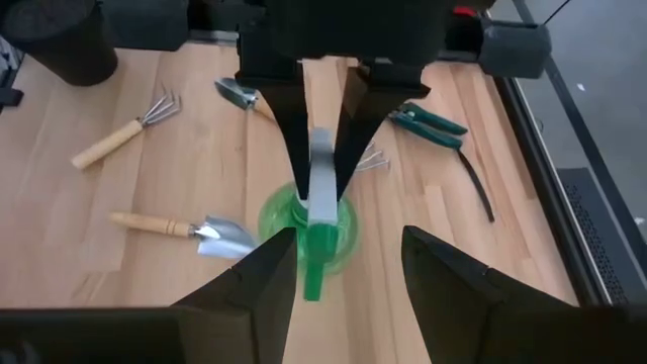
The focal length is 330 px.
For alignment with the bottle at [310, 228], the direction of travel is left.
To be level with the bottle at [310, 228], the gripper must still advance 38 mm.
